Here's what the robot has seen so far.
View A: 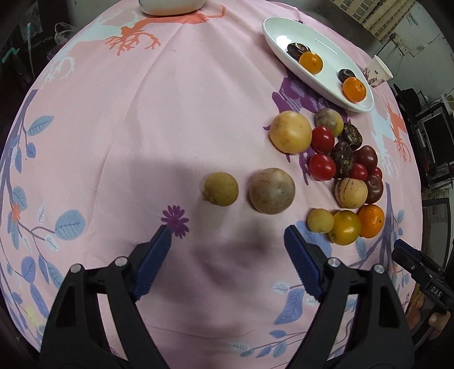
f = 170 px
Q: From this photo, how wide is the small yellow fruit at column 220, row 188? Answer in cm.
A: 2.8 centimeters
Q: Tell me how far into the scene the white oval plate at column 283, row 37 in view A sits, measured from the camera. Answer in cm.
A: 23.8 centimeters
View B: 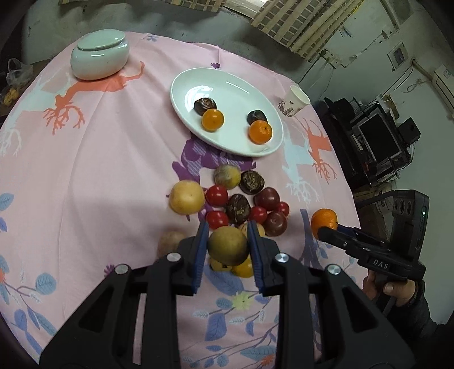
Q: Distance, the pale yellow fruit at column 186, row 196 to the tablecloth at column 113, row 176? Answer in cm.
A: 10.6 centimeters
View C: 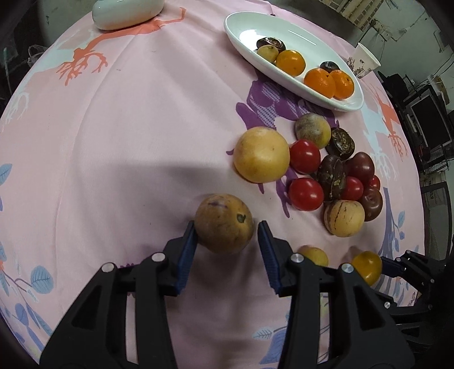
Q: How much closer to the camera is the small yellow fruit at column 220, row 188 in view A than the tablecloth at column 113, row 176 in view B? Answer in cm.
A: 6.6 centimeters
